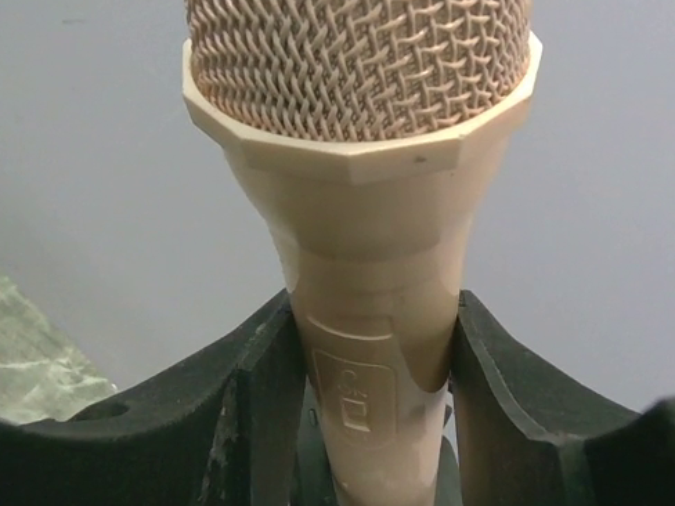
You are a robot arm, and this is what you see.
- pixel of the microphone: (356,67)
